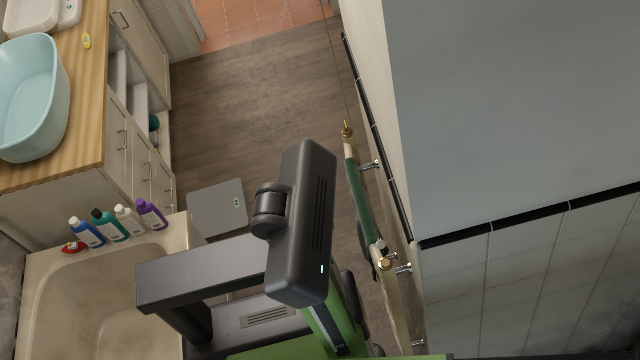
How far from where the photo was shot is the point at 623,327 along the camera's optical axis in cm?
187.5

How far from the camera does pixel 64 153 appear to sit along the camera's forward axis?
84.56 inches

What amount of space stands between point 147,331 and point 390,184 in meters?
1.670

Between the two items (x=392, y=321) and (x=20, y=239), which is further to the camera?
(x=20, y=239)

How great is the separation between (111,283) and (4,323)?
42.6 centimetres

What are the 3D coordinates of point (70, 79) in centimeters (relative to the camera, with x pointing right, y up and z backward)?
(-103.1, 41.5, -237.7)

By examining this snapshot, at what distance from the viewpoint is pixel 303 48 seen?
343.9 cm

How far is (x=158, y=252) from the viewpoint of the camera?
2.302 m

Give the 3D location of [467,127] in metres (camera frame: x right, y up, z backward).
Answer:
(0.219, 0.078, -0.854)

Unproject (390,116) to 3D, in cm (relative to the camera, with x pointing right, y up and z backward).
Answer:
(11.1, 10.0, -90.3)

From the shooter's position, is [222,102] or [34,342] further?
[222,102]

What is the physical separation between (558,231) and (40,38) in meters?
2.076

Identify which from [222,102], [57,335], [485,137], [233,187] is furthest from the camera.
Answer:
[222,102]

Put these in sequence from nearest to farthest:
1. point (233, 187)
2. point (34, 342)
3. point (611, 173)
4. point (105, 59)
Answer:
point (611, 173)
point (34, 342)
point (105, 59)
point (233, 187)

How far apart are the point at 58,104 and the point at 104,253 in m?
0.599

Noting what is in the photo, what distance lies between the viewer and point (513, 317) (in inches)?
62.30

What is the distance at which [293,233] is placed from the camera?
816mm

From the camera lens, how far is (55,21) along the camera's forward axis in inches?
98.56

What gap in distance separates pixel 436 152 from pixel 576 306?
38.74 inches

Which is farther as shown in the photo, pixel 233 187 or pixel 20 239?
pixel 233 187

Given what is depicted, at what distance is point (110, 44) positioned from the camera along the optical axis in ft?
9.202

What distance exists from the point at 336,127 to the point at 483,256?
1.902 m

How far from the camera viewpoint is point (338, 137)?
301.6 cm
